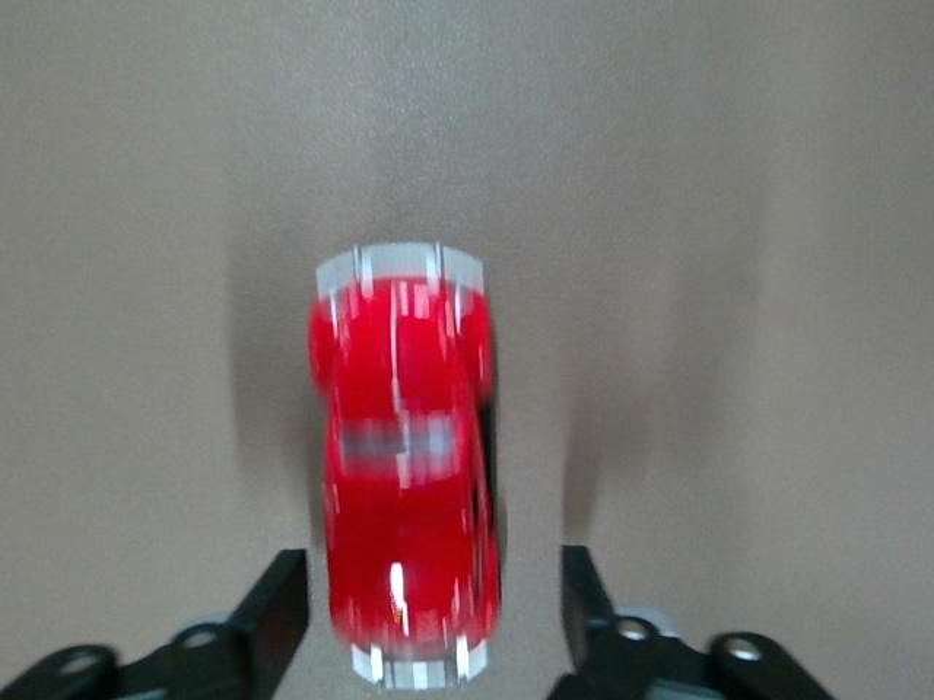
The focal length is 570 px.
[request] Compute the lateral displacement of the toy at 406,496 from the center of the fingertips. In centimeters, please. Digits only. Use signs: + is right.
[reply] -0.4
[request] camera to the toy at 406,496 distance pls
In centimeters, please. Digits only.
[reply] 12.4
